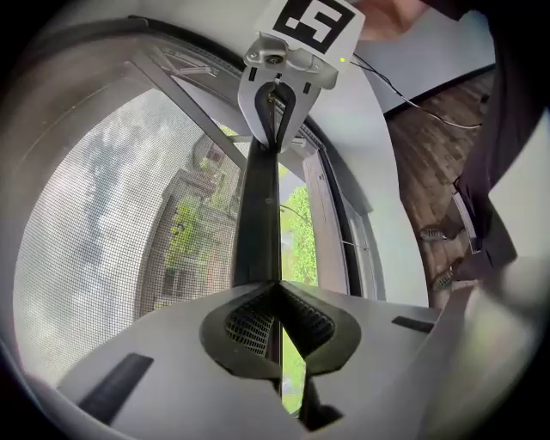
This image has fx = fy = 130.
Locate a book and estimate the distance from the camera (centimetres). No book in view.
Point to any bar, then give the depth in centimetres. [258, 216], 12.6 centimetres
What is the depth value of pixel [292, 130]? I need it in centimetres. 14.2
